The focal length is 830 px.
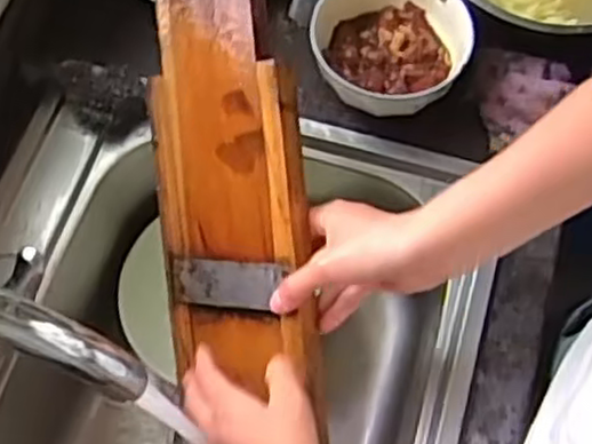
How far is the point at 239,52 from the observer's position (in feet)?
1.882

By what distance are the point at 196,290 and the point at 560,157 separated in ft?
0.946

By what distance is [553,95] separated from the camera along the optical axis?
0.748 meters

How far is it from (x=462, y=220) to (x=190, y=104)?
0.220 meters

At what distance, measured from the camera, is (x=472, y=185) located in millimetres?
483

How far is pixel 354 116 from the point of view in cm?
76.2

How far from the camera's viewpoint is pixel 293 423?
500 mm

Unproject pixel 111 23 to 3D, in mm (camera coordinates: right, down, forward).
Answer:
(-187, -201, 840)

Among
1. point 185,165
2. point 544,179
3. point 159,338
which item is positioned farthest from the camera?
point 159,338

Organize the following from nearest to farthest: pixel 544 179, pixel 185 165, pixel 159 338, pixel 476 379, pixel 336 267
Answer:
pixel 544 179
pixel 336 267
pixel 185 165
pixel 476 379
pixel 159 338

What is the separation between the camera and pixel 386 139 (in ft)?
2.456

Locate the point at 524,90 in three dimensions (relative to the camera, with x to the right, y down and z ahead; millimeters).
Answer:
(207, -119, 749)

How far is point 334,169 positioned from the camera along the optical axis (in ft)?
2.510

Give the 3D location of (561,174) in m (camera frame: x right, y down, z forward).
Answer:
(0.149, -0.027, 0.461)

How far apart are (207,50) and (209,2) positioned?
0.108 ft

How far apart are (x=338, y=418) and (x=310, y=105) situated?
302mm

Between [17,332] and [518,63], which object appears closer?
[17,332]

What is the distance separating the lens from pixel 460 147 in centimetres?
74.7

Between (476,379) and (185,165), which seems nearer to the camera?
(185,165)

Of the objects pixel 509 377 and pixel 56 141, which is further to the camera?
pixel 56 141

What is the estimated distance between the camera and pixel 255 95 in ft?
1.838

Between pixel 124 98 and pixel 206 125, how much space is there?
0.182m

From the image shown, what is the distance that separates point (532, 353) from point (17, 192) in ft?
1.522
